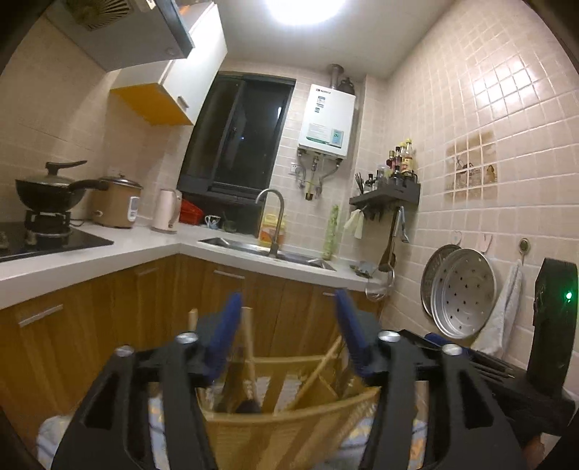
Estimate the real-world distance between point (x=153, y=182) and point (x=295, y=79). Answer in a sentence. The straight-line distance between point (x=153, y=182) and point (x=295, y=79) is 52.6 inches.
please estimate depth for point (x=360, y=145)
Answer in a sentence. Point (x=360, y=145) sits 54.1 inches from the camera.
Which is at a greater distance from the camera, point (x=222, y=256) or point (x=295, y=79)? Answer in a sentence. Measured from the camera, the farther of point (x=222, y=256) and point (x=295, y=79) is point (x=295, y=79).
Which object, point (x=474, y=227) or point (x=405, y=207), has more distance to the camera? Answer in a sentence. From the camera's viewpoint, the farther of point (x=474, y=227) and point (x=405, y=207) is point (x=405, y=207).
